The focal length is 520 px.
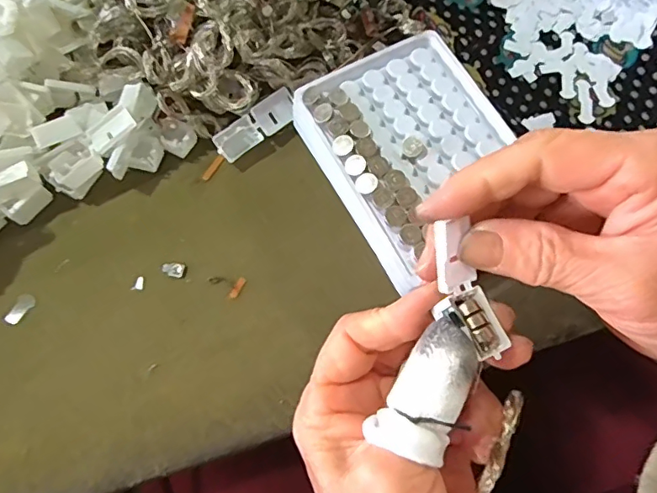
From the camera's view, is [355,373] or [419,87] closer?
[355,373]

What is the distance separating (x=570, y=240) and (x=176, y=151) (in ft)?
0.74

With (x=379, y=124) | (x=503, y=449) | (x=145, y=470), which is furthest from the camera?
(x=379, y=124)

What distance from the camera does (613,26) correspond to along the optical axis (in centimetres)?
34.0

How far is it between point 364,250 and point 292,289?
0.151 ft

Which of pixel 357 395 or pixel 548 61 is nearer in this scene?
pixel 357 395

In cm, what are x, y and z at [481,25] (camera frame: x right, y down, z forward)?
(10.1, -14.5, 34.2)

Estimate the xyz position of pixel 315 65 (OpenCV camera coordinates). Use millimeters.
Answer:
(-8, -111, 316)

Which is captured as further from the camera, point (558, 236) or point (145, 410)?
point (145, 410)

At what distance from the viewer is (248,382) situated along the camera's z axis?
27.2cm

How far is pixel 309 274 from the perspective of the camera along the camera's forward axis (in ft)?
0.95

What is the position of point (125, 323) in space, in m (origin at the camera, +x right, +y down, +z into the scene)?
(-0.111, 0.042, 0.280)

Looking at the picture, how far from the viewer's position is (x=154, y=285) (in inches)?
11.29

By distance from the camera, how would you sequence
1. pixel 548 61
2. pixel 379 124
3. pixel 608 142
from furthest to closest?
pixel 548 61
pixel 379 124
pixel 608 142

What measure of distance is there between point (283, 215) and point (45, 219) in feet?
0.46

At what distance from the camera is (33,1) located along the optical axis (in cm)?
28.7

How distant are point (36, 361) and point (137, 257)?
0.247 feet

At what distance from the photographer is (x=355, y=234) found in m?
0.29

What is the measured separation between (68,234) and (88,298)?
41mm

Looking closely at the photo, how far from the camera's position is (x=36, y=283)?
0.29 meters

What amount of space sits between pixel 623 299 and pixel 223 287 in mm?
196

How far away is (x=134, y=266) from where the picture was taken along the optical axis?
0.29m

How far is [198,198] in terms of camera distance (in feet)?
1.00
